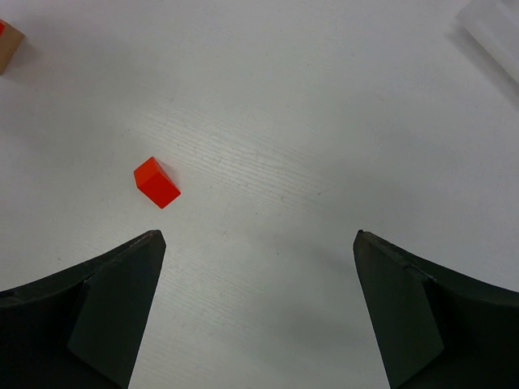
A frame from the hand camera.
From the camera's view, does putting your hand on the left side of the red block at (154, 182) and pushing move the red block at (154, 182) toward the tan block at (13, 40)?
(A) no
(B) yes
A
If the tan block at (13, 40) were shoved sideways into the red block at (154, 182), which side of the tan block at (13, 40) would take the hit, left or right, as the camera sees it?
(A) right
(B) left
A
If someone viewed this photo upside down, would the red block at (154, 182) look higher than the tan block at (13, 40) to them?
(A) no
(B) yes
B
